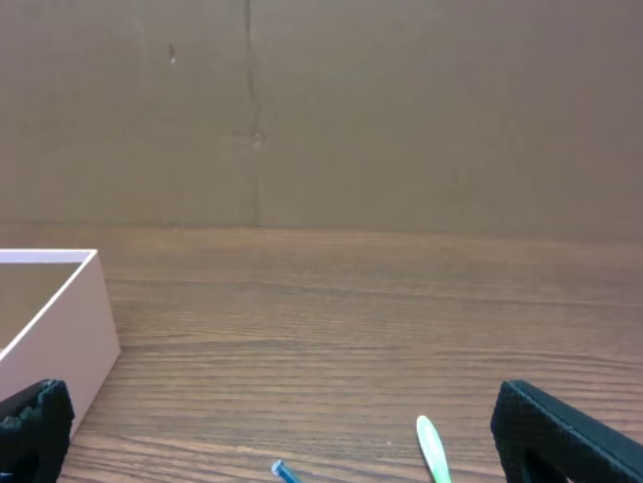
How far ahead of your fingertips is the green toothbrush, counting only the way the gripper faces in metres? 0.153 m
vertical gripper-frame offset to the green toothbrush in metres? 0.175 m down
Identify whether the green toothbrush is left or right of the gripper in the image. right
